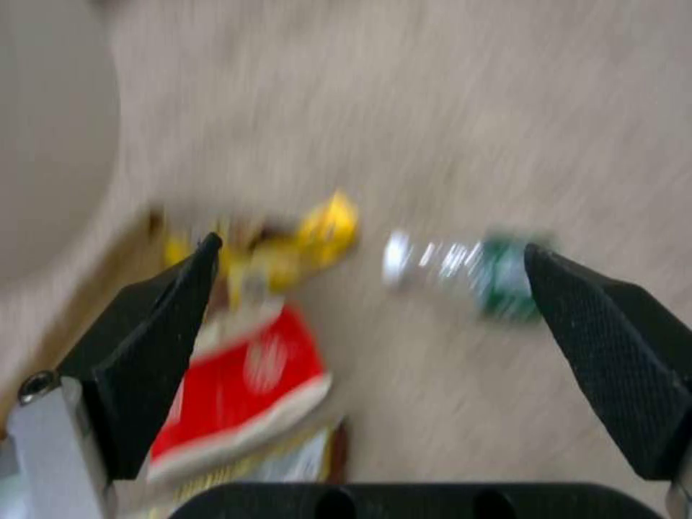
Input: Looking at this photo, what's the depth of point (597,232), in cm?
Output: approximately 29.8 centimeters
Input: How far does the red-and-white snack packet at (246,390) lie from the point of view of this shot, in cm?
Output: approximately 31.8 centimeters
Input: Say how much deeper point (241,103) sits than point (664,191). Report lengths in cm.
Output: approximately 19.7 centimeters
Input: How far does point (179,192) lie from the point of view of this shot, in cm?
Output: approximately 46.0 centimeters
